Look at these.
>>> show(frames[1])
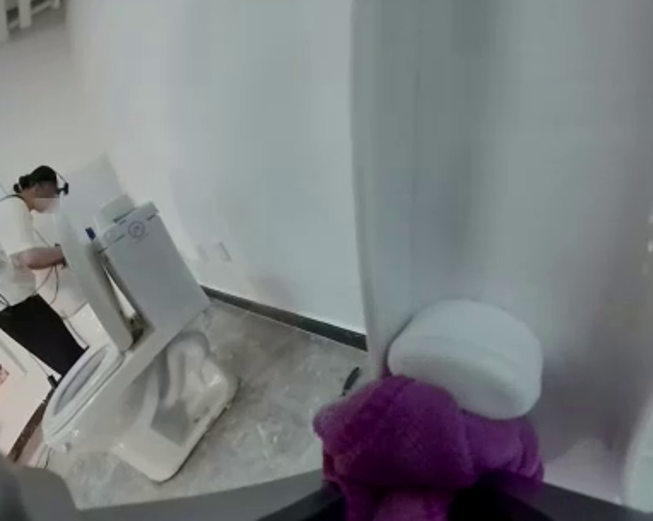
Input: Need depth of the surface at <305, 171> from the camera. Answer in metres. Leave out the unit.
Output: 0.69
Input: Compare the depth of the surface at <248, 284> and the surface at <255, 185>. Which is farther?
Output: surface at <248, 284>
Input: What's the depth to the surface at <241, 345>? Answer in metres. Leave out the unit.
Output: 1.21
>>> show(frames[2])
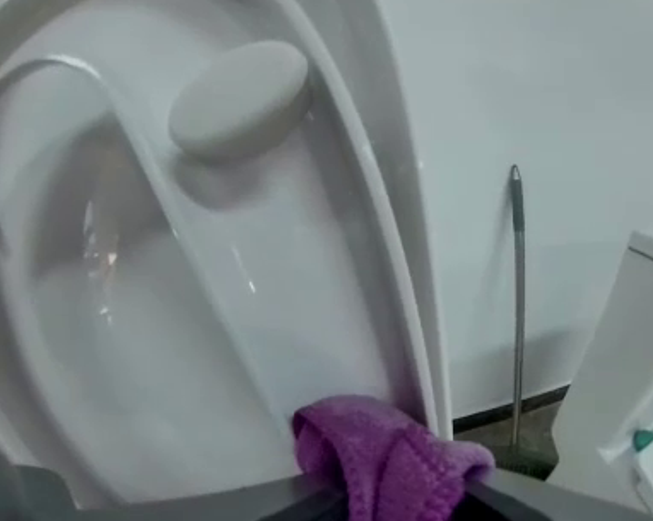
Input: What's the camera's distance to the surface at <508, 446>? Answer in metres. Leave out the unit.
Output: 0.50
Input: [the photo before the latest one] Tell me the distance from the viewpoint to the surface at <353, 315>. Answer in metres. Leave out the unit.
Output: 0.87
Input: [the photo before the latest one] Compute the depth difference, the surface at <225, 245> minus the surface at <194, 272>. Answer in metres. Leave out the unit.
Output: -0.54
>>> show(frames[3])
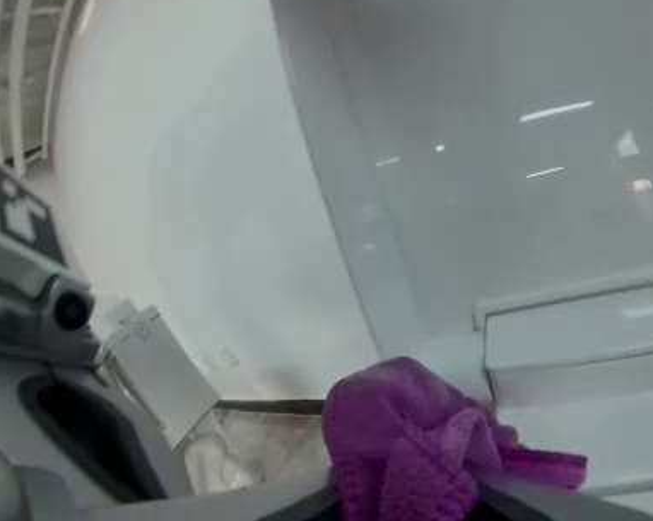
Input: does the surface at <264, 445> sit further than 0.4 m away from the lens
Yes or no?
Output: yes
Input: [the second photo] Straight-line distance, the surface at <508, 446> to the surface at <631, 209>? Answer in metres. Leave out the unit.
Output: 0.79
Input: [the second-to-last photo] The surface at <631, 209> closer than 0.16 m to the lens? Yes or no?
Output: no
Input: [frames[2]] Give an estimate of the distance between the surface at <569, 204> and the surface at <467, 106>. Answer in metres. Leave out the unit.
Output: 0.32
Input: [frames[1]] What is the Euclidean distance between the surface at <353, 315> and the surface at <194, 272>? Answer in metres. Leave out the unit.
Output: 1.32
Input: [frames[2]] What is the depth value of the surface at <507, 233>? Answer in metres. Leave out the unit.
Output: 0.46
